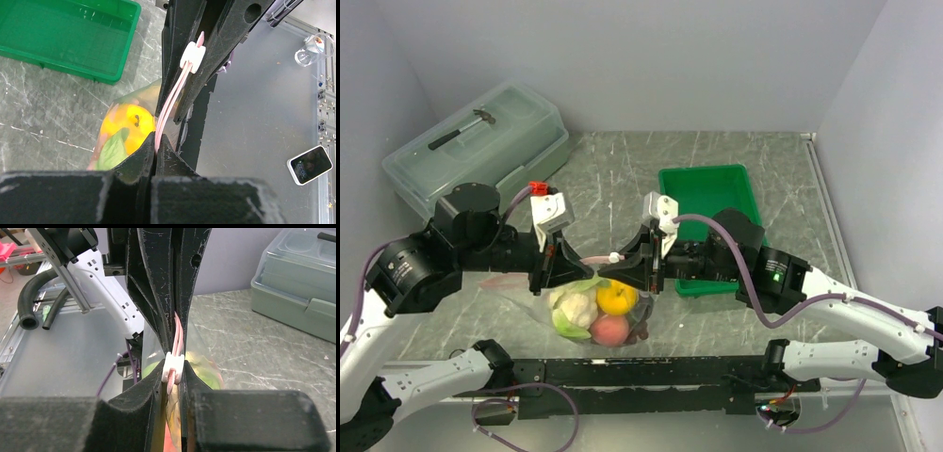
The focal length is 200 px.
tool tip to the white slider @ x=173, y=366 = 25 mm
